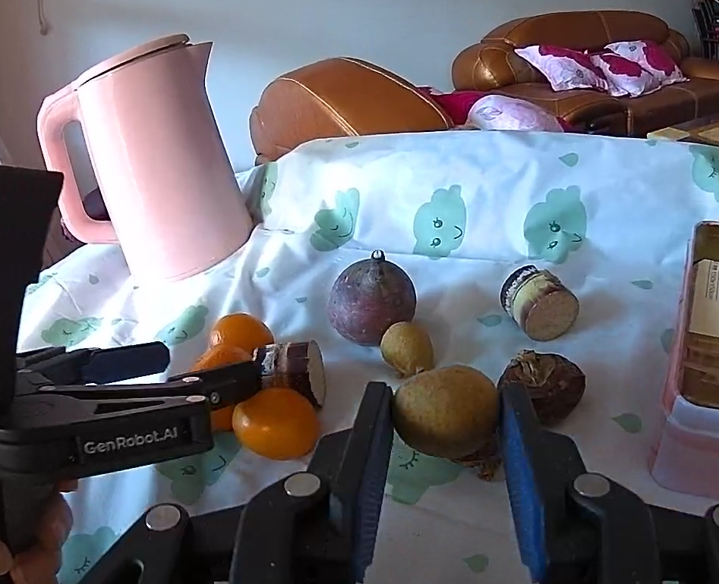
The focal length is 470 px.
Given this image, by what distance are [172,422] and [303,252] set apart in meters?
0.244

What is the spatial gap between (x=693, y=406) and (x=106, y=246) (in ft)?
1.758

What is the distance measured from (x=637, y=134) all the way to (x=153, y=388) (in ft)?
7.779

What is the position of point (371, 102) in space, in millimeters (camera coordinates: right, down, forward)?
(21, -521, 1213)

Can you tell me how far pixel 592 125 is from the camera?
1812 millimetres

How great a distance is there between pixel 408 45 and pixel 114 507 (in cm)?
262.3

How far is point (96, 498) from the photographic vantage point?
0.688ft

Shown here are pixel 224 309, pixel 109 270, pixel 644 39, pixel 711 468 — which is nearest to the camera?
pixel 711 468

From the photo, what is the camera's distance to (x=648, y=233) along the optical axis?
261 millimetres

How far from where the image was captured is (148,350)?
25.1 cm

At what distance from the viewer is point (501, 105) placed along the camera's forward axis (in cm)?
129.5

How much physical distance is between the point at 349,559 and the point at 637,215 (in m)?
0.287

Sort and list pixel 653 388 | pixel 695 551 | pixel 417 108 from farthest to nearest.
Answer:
pixel 417 108
pixel 653 388
pixel 695 551

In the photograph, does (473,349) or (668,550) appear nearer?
(668,550)

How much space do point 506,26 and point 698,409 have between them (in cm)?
289.6

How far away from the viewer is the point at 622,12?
8.124 feet

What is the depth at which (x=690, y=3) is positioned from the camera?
280.4 centimetres

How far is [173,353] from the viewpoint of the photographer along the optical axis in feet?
0.969

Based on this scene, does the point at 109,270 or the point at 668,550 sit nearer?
the point at 668,550

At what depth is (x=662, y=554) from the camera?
0.057m

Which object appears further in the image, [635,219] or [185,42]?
[185,42]

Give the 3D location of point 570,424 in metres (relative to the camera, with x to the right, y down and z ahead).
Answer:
(0.092, 0.060, 0.186)

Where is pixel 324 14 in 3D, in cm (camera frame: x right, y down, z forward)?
(-23.4, -142.2, 210.4)
